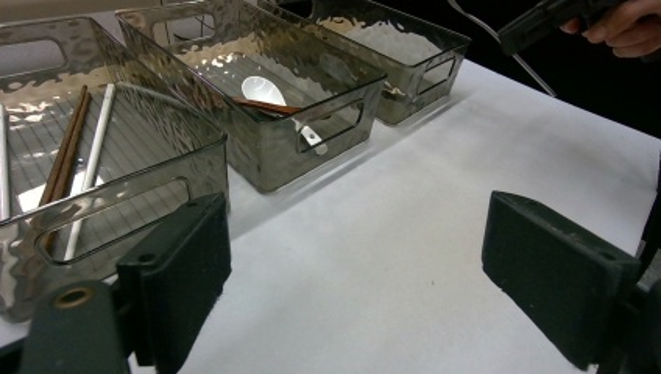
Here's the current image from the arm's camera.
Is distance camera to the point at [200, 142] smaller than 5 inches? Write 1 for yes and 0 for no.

0

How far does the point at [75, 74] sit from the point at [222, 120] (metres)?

0.209 metres

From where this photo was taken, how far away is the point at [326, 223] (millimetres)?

286 millimetres

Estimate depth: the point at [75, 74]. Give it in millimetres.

363 millimetres

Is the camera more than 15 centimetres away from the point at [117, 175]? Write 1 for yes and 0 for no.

1

